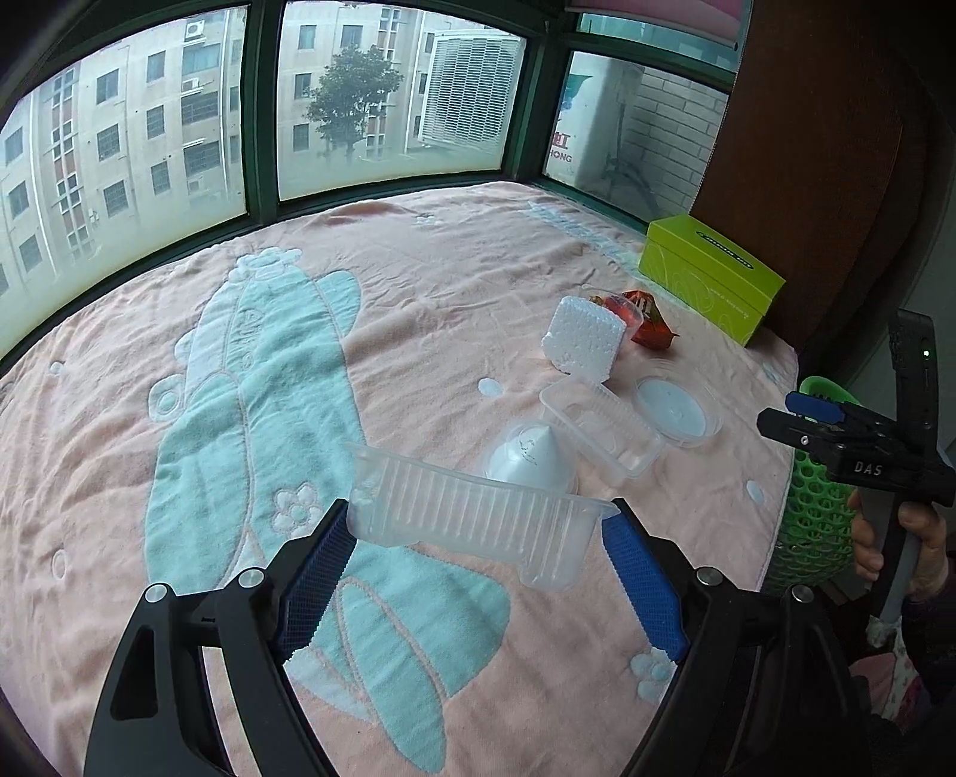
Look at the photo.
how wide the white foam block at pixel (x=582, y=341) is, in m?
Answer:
0.059 meters
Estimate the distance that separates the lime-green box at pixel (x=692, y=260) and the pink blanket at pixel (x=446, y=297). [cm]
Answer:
34.8 centimeters
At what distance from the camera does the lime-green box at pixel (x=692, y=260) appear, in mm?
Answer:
420 millimeters
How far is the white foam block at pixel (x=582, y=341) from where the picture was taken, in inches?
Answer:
11.2 inches
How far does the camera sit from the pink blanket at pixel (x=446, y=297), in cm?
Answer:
36.2 centimeters
